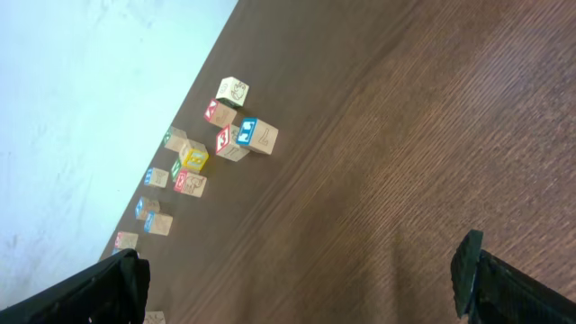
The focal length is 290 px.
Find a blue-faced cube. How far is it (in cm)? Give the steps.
Pixel: (256, 134)
Opposite edges: (239, 129), (275, 141)
Size in pixels = sqrt((275 - 239)**2 + (141 - 129)**2) = 38 px
Real size ~ 4.2 cm
Distance = focal length * real size / size in pixels = 290 * 4.2 / 38 = 32.1 cm
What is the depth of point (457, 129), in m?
0.184
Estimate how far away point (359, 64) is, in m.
0.265
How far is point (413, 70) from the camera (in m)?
0.220
